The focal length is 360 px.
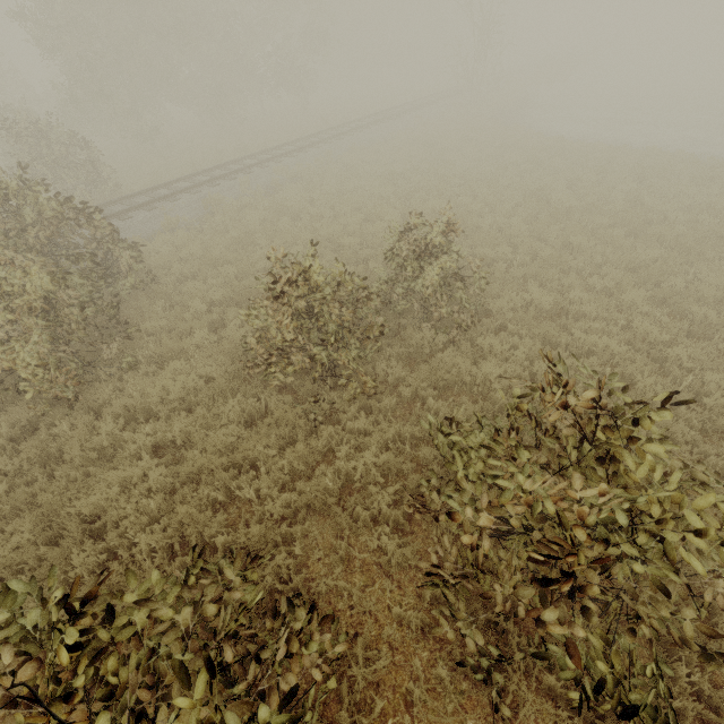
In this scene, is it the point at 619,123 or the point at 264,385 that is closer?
the point at 264,385

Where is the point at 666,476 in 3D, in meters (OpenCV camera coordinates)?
(2.55, 0.96, 3.03)

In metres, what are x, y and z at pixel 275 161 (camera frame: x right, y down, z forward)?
(-4.25, -9.85, 17.77)

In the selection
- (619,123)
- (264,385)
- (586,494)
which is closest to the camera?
(586,494)

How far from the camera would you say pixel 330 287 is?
6.00 m

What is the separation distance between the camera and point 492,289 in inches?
342

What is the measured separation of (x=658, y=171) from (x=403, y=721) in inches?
725

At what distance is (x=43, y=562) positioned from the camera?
468 cm

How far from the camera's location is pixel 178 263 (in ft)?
37.4

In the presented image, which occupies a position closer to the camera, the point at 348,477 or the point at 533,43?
the point at 348,477

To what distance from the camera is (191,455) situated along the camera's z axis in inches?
222

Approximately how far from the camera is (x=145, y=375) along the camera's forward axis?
300 inches

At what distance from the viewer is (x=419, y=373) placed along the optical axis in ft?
21.6

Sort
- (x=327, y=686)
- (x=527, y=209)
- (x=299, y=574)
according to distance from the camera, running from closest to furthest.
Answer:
(x=327, y=686)
(x=299, y=574)
(x=527, y=209)

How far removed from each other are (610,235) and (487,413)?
291 inches

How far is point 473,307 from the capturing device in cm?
820

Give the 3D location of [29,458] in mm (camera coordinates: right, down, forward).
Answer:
(-5360, 1561, 5844)

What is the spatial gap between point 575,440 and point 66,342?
8.86m

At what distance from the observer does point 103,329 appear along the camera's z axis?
8445 millimetres

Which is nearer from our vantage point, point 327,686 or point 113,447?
point 327,686

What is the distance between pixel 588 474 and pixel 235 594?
2.92 meters
